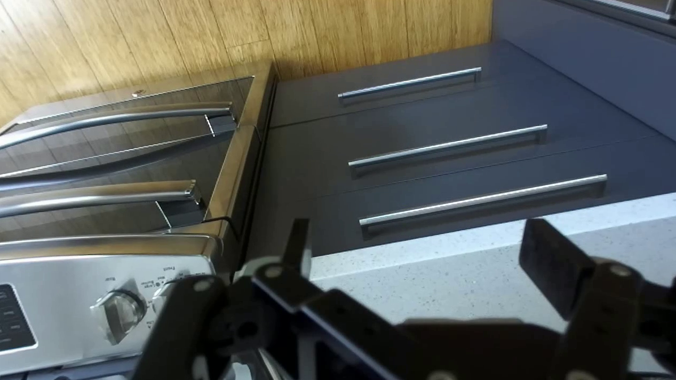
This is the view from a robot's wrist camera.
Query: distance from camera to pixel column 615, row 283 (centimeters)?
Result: About 10.9 cm from the camera.
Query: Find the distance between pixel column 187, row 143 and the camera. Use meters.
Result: Around 0.835 m.
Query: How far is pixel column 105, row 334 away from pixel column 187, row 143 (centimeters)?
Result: That's roughly 48.6 cm.
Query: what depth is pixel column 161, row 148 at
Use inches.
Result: Depth: 32.4 in.
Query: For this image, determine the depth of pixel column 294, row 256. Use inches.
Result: 5.0 in from the camera.
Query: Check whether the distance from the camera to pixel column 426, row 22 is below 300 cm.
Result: yep
